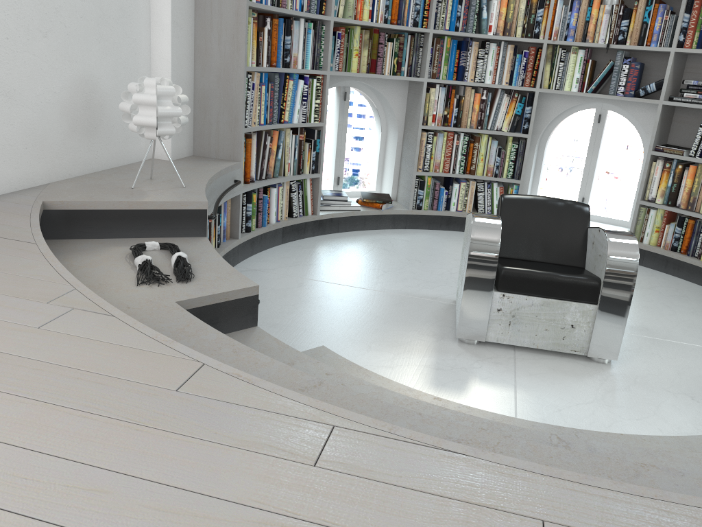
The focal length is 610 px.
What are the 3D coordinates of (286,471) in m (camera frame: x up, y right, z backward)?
(-0.39, -0.11, -1.06)

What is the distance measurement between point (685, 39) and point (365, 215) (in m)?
2.73

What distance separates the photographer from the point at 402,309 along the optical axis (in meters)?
3.59

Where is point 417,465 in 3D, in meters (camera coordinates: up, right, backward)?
(-0.40, 0.12, -1.10)

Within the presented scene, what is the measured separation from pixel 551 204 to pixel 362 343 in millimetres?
1374

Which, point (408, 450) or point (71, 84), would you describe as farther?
point (71, 84)

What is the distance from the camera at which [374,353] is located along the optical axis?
9.92 ft

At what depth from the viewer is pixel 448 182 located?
17.6ft

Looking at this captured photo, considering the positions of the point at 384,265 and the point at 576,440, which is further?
the point at 384,265

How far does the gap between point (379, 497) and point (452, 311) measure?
2.66 metres

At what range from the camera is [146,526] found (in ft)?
2.98

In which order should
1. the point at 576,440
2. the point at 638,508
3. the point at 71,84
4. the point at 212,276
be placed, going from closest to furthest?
the point at 638,508 → the point at 576,440 → the point at 212,276 → the point at 71,84

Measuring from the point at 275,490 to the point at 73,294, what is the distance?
0.98m

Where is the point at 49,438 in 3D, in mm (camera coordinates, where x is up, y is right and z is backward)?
(-345, -539, -1084)

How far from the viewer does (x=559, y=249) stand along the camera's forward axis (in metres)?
3.42

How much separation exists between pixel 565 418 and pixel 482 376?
0.43m

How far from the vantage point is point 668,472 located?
1.43 metres

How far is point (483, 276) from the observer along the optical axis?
10.1 ft

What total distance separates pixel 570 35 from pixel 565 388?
3.16 metres

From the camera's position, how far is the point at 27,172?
2.76 metres

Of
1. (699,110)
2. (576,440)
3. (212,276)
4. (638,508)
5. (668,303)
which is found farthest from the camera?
(699,110)

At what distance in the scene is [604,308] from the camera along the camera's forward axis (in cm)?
303
